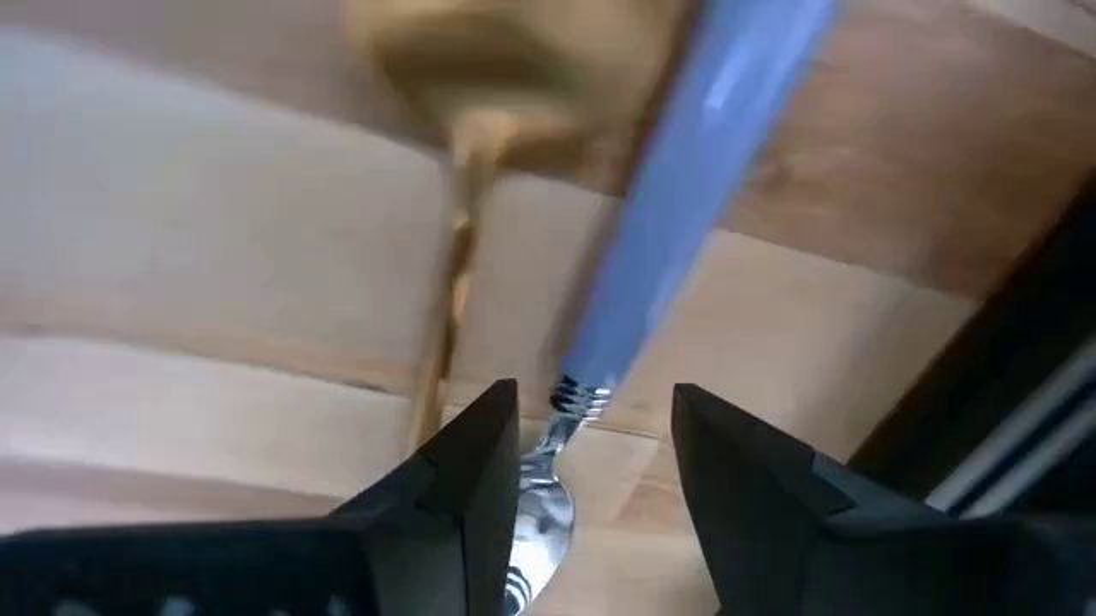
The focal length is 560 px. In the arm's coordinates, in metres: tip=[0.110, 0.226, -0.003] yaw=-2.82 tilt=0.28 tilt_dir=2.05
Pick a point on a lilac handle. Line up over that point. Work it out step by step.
Lilac handle: pixel (759, 36)
Where the gripper would land: (607, 369)
Offset right in the picture ≈ 0.020 m
Offset up in the picture ≈ 0.063 m
Picture right, in the arm's axes = (cos(yaw), sin(yaw)) = (cos(-2.82), sin(-2.82)) = (-0.949, -0.316)
Picture up, in the arm's axes = (-sin(yaw), cos(yaw)) = (0.316, -0.949)
Move = offset right × picture right + offset up × picture up = 0.020 × (-0.949, -0.316) + 0.063 × (0.316, -0.949) = (0.001, -0.066) m
Goal = tip + move = (0.110, 0.226) + (0.001, -0.066) = (0.111, 0.160) m
Distance to move = √(0.001² + (-0.066)²) = 0.066 m
Already lined up (within 0.02 m)? 0.066 ≥ 0.02, so no
